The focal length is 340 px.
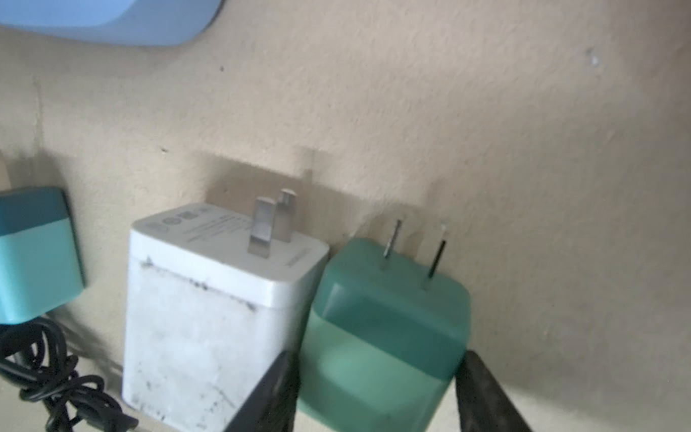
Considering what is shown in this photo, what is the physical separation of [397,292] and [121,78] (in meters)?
0.123

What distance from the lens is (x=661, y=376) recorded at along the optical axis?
93mm

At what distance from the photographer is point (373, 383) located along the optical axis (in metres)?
0.092

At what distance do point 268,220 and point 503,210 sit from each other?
6.8 centimetres

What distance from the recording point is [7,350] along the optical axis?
0.513ft

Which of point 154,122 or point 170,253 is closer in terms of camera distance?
point 170,253

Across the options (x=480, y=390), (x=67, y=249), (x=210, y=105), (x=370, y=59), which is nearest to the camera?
(x=480, y=390)

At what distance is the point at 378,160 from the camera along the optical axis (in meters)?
0.106

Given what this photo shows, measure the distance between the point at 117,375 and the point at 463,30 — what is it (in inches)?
7.58

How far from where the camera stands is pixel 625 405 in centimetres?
9.9

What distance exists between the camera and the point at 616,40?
0.077m

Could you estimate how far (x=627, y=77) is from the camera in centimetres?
7.8

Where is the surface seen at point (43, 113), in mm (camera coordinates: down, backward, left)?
(-40, -148, 121)

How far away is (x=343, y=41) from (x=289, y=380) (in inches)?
3.50

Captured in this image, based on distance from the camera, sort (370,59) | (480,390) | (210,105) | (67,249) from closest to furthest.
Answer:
(480,390) < (370,59) < (210,105) < (67,249)

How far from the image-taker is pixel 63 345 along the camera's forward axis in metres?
0.165

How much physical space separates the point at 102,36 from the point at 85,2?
12 mm

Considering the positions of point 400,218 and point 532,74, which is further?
point 400,218

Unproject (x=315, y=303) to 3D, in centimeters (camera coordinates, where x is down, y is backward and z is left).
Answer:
(2.1, -9.5, 0.7)

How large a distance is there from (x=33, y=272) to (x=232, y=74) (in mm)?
105

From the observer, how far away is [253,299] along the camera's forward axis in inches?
3.71

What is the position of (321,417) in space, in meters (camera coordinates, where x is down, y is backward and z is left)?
(0.051, -0.099, 0.006)
